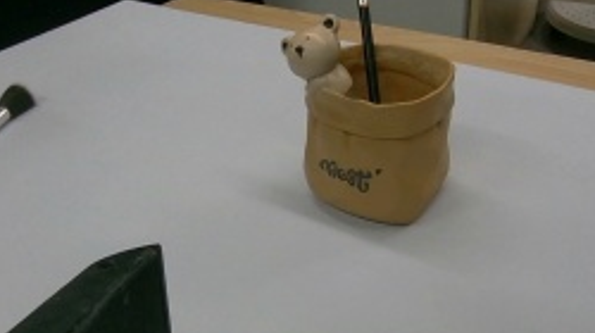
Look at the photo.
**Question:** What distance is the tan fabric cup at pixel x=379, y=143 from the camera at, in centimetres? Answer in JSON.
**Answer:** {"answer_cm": 25.7}

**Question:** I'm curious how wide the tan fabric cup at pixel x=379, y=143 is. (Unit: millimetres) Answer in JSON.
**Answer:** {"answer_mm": 73}

